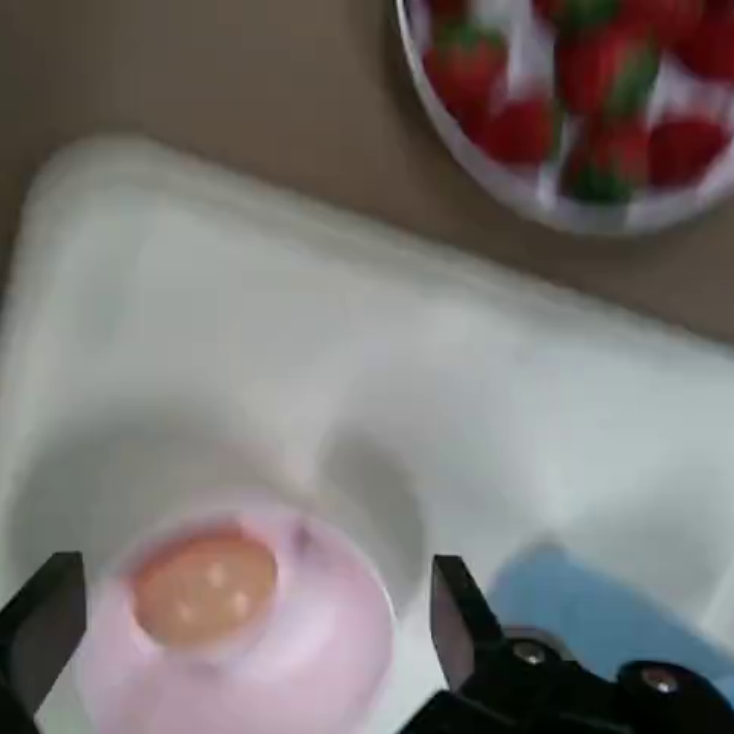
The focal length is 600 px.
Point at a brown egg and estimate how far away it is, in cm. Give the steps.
Location: (207, 584)
Edges: (135, 614), (276, 562)
Size in pixels = sqrt((276 - 135)^2 + (614 - 562)^2) = 150 px
Physical size: about 5.7 cm
Distance from the camera = focal length * physical size / size in pixels = 600 * 5.7 / 150 = 22.8 cm
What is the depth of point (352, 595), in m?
0.256
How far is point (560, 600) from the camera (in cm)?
22.6
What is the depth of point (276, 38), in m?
0.213
